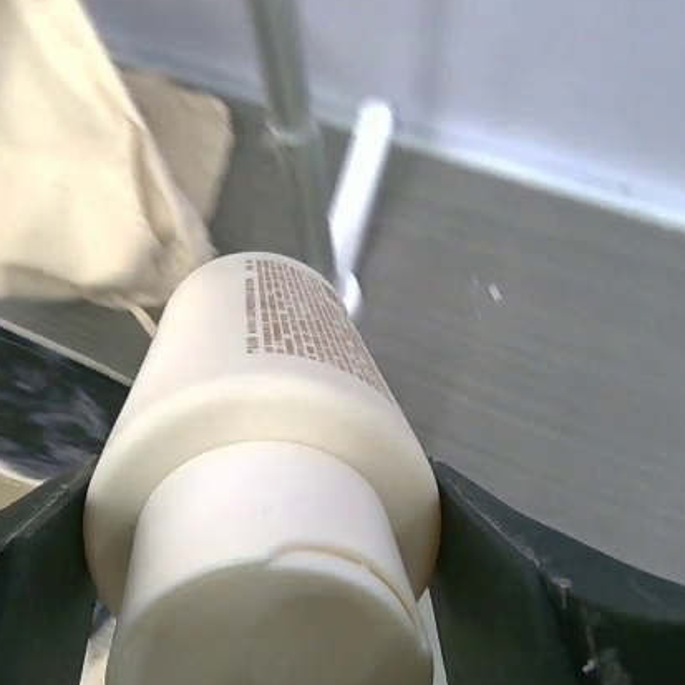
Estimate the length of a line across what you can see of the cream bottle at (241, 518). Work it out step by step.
Physical size: about 6.4 cm
Endpoints: (85, 518), (438, 518)
Size in pixels = 438 - 85 = 353 px
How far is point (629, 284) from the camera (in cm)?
52.3
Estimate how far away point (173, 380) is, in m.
0.11
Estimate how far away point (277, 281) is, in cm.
15.7
